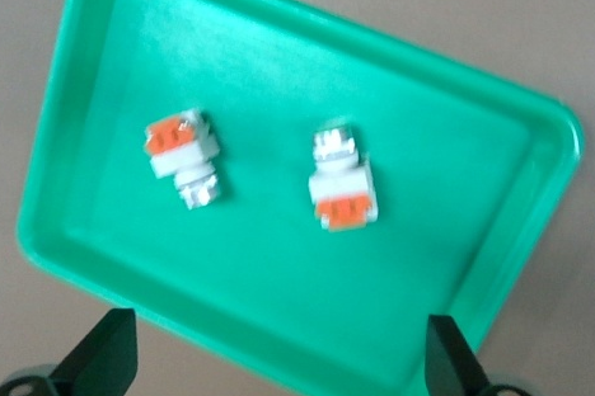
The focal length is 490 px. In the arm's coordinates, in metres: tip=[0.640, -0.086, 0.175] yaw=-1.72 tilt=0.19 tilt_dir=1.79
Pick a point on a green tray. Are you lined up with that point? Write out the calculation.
Green tray: at (322, 310)
Going straight down, the gripper lands at: (339, 217)
Error right in the image: about -0.018 m
Error up in the image: about -0.082 m
Image right, in the arm's axes = (cos(yaw), sin(yaw)) = (cos(-1.72), sin(-1.72)) = (-0.149, -0.989)
Image up, in the arm's axes = (-sin(yaw), cos(yaw)) = (0.989, -0.149)
Move = error right * image right + error up * image up = -0.018 * (-0.149, -0.989) + (-0.082) * (0.989, -0.149) = (-0.078, 0.030) m
Target = tip + move = (0.640, -0.086) + (-0.078, 0.030) = (0.562, -0.056) m
Distance to move = sqrt((-0.078)^2 + 0.030^2) = 0.084 m
Lined up (within 0.02 m)? 0.084 >= 0.02, so no
